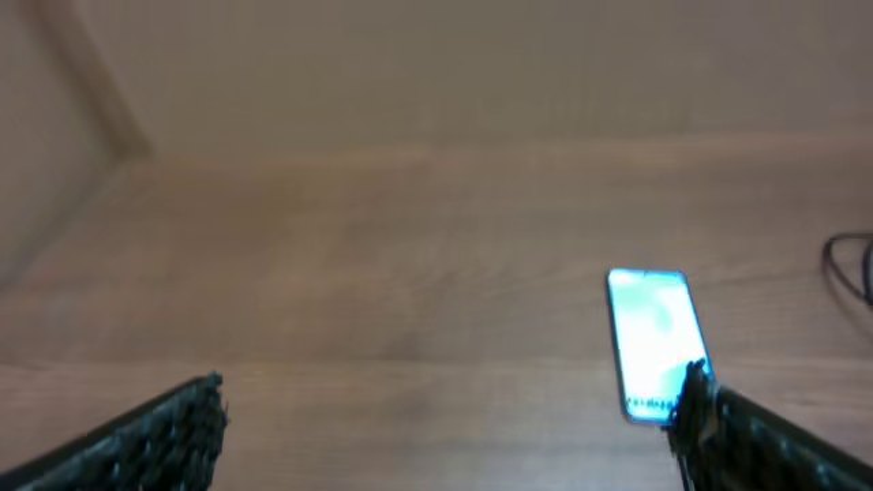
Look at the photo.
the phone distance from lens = 39 cm
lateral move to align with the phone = right: 20 cm
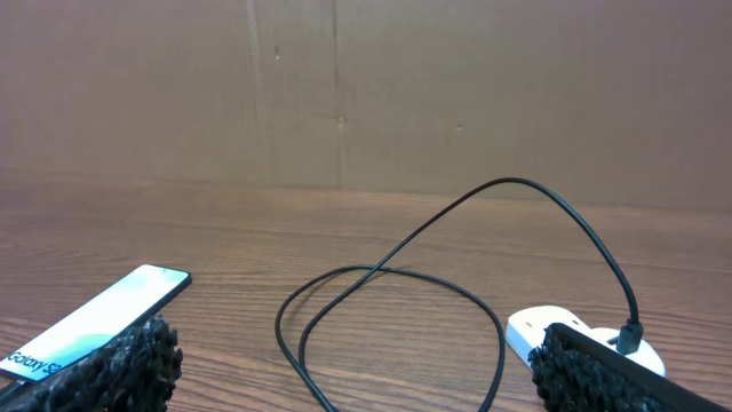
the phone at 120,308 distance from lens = 37 cm
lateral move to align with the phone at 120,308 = left: 25 cm
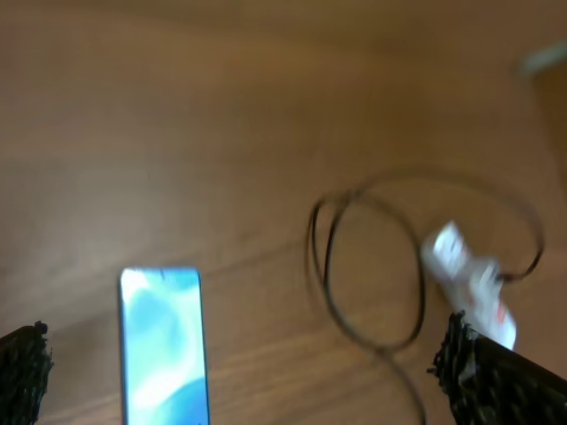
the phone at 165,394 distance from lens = 34 cm
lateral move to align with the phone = left: 6 cm
